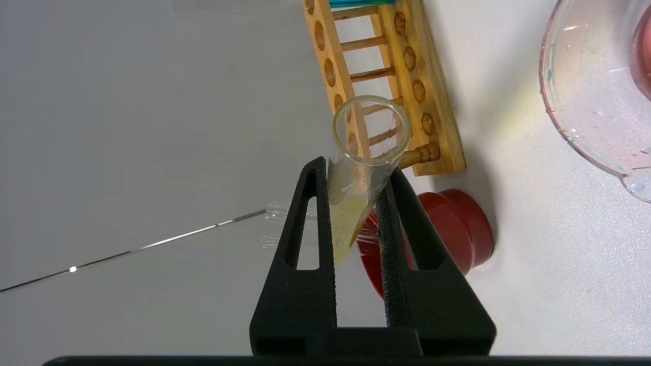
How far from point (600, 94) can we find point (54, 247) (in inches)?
20.49

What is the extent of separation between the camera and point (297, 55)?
46.4 cm

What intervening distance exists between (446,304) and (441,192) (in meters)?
0.231

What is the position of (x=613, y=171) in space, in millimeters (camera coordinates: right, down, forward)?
(115, -4, 129)

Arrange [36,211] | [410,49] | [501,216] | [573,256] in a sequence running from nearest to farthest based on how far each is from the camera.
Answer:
[573,256] < [501,216] < [410,49] < [36,211]

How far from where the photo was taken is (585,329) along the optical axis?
0.687 feet

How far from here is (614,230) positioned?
0.575 ft

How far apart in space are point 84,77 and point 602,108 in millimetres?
494

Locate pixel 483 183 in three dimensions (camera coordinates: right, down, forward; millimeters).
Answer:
(127, 2, 258)

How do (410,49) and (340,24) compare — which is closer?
(410,49)

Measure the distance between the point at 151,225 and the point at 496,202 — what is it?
0.389m

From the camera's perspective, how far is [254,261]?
1.458 feet

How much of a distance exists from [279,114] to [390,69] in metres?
0.193

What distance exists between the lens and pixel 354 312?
0.477 metres

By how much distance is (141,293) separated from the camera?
16.15 inches

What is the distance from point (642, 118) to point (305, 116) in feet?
1.204

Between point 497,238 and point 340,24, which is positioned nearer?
point 497,238

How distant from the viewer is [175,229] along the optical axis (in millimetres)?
421

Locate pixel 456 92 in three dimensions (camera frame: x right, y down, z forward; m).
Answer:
(0.106, -0.069, 0.258)

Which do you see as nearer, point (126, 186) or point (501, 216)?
point (501, 216)

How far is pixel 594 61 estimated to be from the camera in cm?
14.6

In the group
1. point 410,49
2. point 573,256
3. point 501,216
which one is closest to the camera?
point 573,256

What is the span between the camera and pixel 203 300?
0.428 metres
